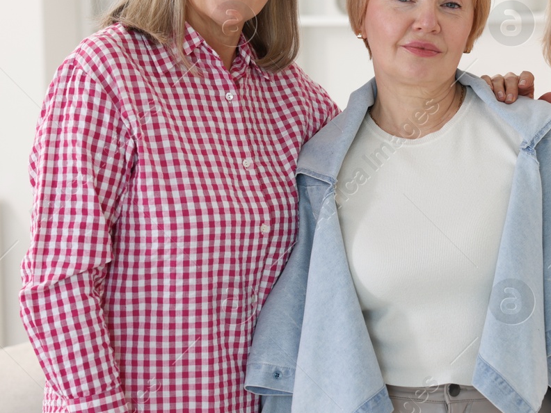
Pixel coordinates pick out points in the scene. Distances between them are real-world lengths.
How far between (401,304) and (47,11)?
292 centimetres

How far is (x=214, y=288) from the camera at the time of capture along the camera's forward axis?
1.39 m

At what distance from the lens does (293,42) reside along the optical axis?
1.65m

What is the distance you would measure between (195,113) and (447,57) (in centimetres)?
43

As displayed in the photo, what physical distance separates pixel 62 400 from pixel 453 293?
2.04 feet

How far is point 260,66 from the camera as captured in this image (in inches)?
62.9

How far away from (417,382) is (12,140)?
3003 millimetres

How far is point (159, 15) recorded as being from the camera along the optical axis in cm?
144

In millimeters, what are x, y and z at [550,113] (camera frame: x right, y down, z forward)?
(459, -155, 1396)

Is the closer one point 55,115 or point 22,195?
point 55,115

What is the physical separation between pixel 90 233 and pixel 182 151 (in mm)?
193

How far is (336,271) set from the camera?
1402 mm

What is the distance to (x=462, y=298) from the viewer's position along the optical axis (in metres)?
1.37

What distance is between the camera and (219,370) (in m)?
1.41

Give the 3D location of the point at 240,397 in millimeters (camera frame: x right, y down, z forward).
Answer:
(-56, 314, 1452)

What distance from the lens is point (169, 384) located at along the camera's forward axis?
1.39 meters

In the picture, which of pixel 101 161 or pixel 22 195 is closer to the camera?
pixel 101 161

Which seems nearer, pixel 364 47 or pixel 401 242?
pixel 401 242

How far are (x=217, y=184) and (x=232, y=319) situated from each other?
22 cm

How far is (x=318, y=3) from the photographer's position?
13.8 ft

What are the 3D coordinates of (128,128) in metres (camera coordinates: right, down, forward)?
(-0.22, -0.12, 1.34)
